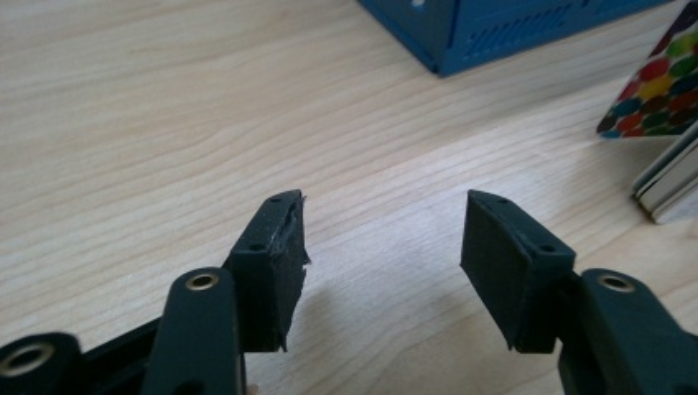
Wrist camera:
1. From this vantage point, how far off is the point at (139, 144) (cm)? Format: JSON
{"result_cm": 16.3}
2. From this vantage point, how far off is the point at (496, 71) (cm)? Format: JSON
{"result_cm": 18.2}
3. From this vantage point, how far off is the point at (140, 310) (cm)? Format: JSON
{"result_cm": 11.6}
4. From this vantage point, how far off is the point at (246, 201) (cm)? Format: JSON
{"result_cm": 14.0}
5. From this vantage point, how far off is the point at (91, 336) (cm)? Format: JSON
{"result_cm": 11.1}
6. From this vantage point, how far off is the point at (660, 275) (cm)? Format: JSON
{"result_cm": 11.5}
